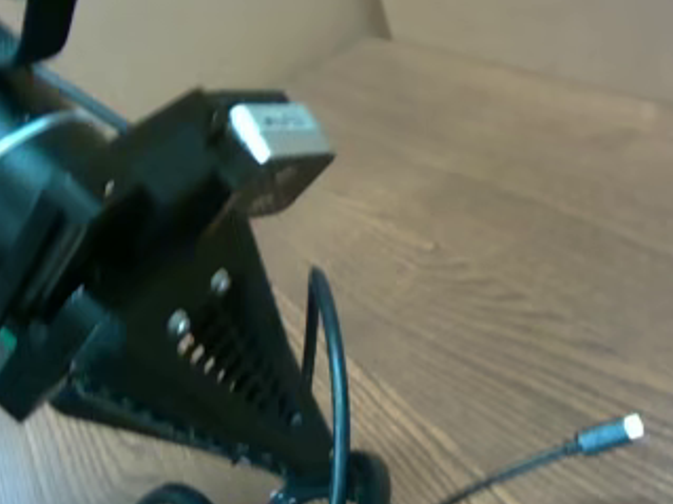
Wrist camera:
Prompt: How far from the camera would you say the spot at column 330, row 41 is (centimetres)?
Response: Around 102.3 cm.

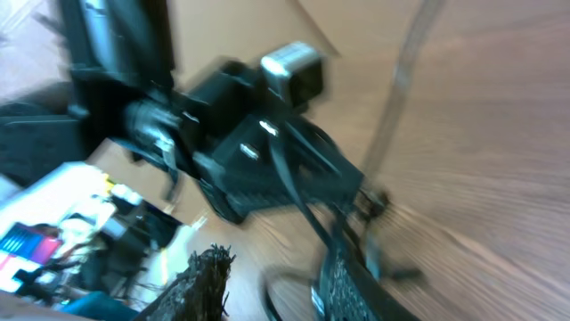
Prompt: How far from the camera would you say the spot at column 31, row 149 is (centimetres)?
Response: Around 20.1 cm.

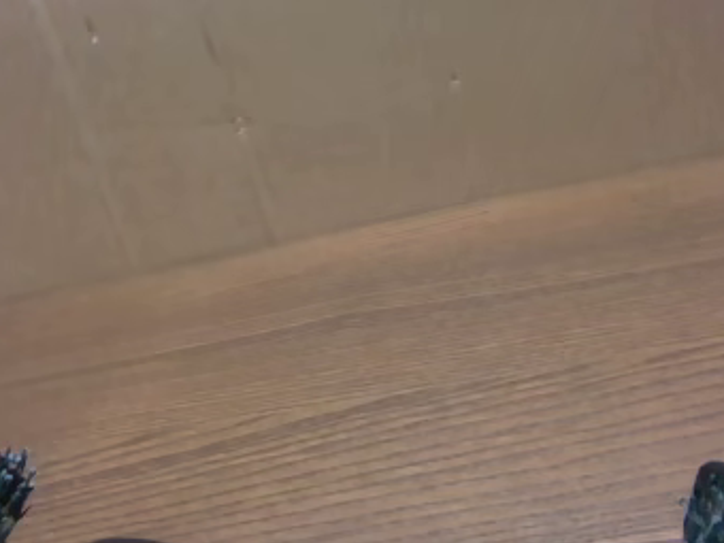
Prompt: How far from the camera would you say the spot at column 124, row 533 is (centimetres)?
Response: Around 36.9 cm.

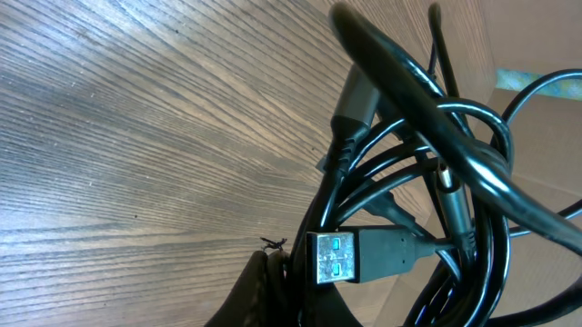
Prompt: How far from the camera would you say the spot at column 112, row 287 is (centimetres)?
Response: Around 27.5 cm.

